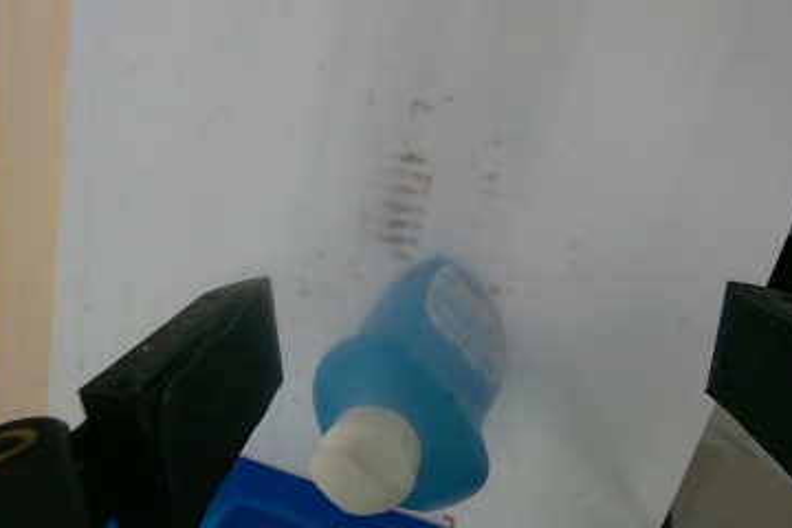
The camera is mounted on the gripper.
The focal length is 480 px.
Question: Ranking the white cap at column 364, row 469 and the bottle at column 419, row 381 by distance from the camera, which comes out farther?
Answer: the bottle

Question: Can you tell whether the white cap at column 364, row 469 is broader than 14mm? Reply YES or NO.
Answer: YES

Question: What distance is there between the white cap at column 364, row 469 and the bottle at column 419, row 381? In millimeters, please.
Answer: approx. 37mm

